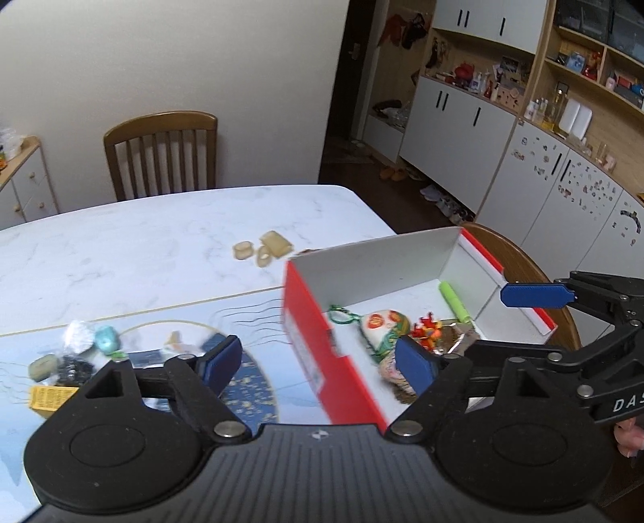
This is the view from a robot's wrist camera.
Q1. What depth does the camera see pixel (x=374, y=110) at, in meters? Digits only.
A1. 2.802

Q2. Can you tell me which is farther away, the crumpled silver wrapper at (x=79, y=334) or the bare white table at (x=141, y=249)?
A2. bare white table

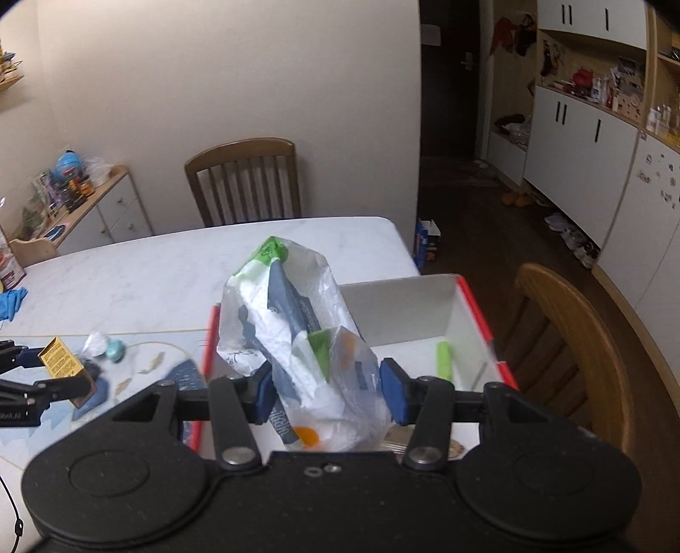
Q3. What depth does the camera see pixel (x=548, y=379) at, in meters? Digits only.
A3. 1.051

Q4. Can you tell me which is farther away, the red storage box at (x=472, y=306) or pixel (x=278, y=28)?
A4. pixel (x=278, y=28)

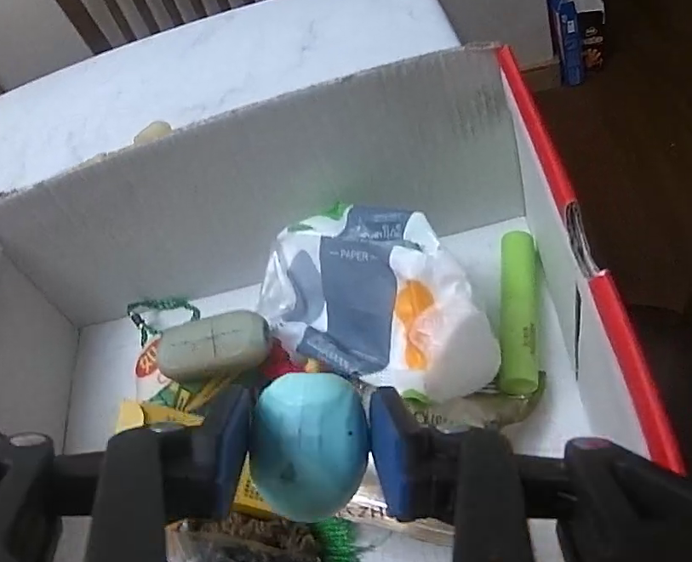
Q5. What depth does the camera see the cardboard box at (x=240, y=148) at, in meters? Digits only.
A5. 0.284

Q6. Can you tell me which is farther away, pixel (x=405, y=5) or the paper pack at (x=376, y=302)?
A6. pixel (x=405, y=5)

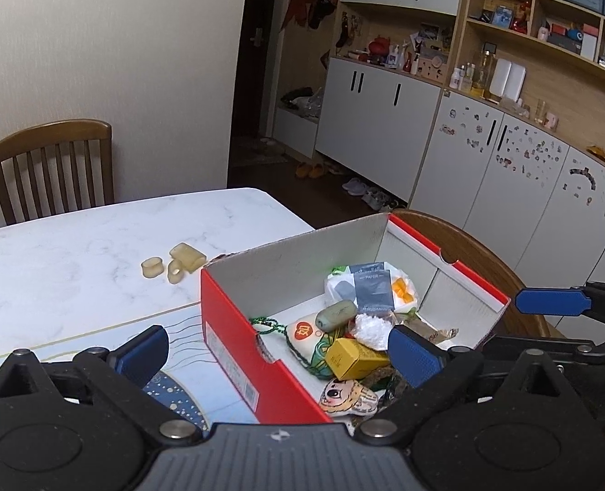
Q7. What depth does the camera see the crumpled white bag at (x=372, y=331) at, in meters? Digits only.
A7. 0.345

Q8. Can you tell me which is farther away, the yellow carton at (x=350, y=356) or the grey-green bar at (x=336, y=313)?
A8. grey-green bar

